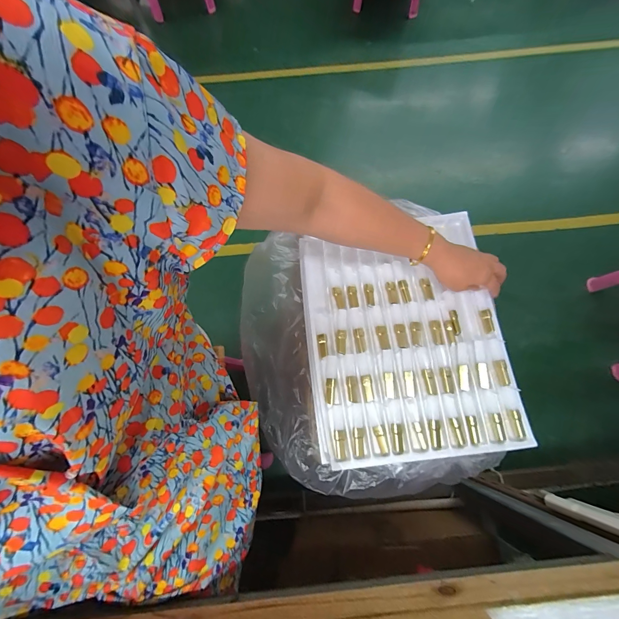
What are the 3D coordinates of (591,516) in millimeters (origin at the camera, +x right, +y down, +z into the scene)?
(397, 292, 417)

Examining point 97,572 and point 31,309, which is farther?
point 97,572

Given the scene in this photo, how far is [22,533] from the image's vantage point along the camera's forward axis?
8.18 inches

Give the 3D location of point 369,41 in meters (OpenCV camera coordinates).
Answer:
(0.351, -1.582, 1.748)

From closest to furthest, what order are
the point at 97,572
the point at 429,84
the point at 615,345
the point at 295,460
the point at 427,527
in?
the point at 97,572 → the point at 295,460 → the point at 427,527 → the point at 615,345 → the point at 429,84

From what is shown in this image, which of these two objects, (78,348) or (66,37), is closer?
(66,37)

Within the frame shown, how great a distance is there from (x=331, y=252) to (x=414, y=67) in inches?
56.73

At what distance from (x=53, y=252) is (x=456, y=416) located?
0.50 m

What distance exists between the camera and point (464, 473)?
1.545 feet

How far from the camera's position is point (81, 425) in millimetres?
188

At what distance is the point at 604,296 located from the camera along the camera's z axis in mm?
1016

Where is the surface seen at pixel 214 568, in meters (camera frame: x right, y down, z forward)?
(-0.112, 0.306, 0.349)

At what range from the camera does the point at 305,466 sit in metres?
0.48

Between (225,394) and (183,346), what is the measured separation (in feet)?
0.33

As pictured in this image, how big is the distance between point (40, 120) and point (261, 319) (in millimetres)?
474

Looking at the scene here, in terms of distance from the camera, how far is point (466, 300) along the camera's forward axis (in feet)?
1.66

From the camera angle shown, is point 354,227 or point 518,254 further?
point 518,254

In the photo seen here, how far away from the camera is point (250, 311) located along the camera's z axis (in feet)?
1.94

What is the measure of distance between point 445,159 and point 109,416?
67.17 inches

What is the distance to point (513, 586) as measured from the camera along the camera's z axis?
291mm

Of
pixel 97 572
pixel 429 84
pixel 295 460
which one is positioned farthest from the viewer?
pixel 429 84

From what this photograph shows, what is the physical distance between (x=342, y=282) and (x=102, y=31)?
1.386ft

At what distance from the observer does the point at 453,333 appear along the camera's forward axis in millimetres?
482
